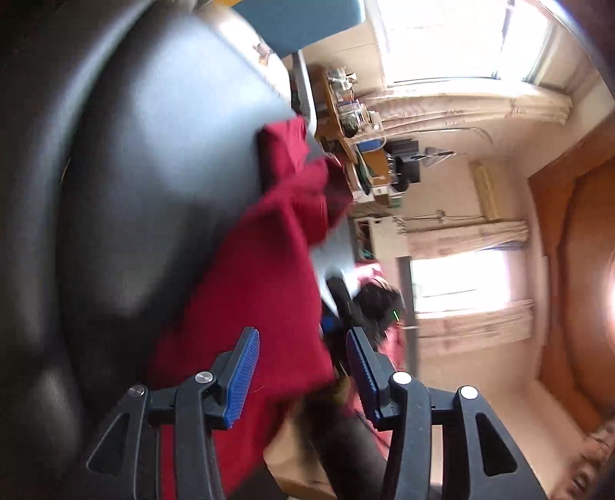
farther from viewpoint the spot at pixel column 127, row 364 vs the spot at pixel column 163, row 146: The spot at pixel column 163, row 146.
the spot at pixel column 494, row 329 camera depth: 2.161 m.
depth of the spot at pixel column 268, row 170: 0.362 m.
the spot at pixel column 167, row 138 distance to camera: 0.184 m.
spatial distance the spot at pixel column 163, row 146 to the spot at pixel column 268, row 170: 0.202 m.
